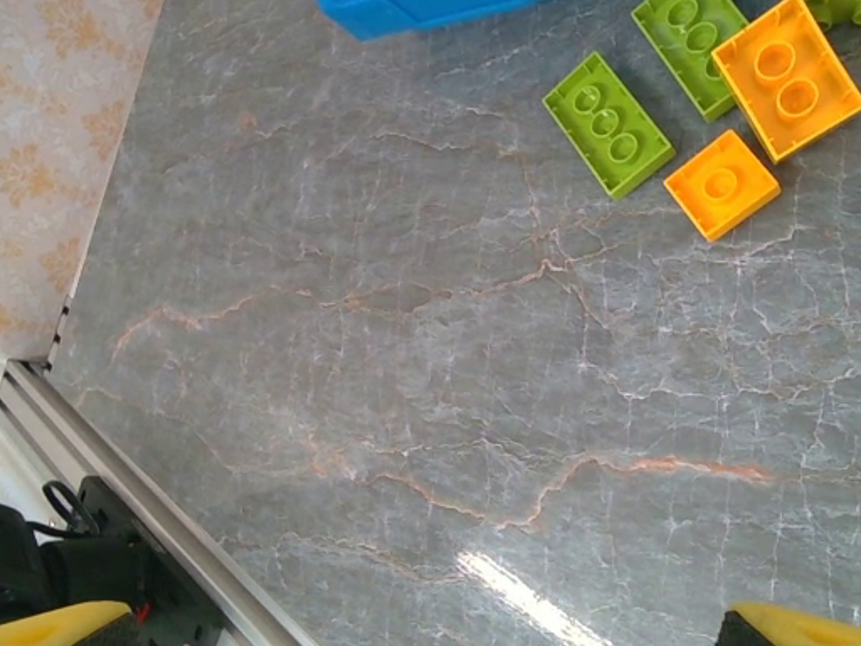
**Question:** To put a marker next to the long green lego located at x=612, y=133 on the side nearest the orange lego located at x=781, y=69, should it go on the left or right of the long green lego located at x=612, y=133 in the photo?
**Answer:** Right.

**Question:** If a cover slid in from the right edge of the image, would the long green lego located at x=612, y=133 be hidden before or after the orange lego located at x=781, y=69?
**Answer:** After.

